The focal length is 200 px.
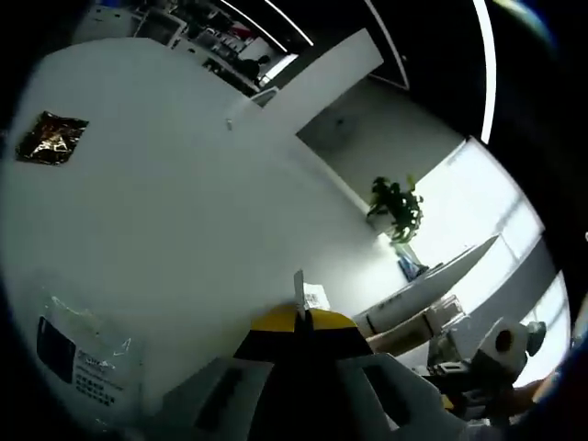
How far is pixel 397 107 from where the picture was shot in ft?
8.413

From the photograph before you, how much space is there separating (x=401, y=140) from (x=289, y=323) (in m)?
3.104

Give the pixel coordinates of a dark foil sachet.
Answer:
(50, 138)

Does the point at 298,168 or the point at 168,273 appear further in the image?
the point at 298,168

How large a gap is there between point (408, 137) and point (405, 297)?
3038mm

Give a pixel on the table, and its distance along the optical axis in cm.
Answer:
(185,210), 13.1 cm

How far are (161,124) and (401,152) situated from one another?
2948 mm

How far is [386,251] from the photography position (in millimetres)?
855

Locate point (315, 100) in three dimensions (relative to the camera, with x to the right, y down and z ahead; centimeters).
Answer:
(25.7, -177.9, 249.6)

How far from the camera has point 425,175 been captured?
7.224 ft

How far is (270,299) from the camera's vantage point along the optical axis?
144 mm

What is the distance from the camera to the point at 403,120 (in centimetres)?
247.4

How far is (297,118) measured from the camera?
265.6 cm

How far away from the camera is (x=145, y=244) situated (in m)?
0.089

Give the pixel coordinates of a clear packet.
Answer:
(77, 354)

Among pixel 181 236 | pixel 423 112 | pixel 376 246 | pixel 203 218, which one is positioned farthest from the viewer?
pixel 423 112

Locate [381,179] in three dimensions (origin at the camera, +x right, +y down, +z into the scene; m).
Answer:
(0.441, -0.215, 0.948)

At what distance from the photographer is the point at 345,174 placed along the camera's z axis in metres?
2.876

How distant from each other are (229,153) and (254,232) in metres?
0.135

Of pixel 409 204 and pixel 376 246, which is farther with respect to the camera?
pixel 409 204
